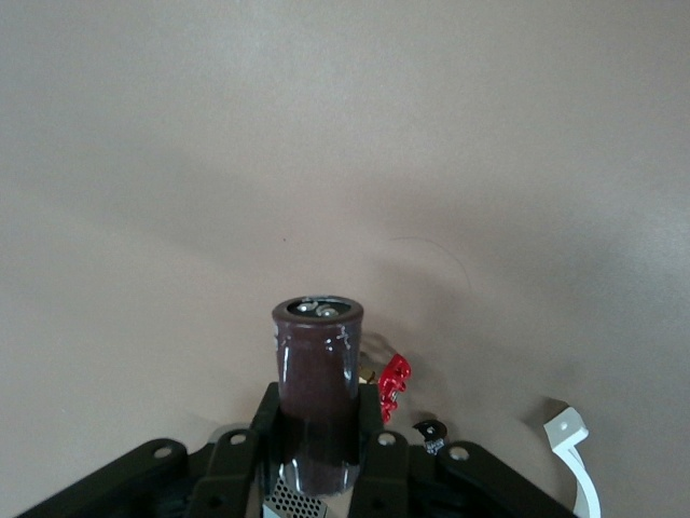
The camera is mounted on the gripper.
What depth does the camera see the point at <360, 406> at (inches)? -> 5.5
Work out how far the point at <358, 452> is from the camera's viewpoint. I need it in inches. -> 5.5
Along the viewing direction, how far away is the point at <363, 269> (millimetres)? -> 290
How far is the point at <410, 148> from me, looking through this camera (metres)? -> 0.265
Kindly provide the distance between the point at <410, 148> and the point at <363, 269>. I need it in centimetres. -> 8.6
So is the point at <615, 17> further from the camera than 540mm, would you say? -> No.
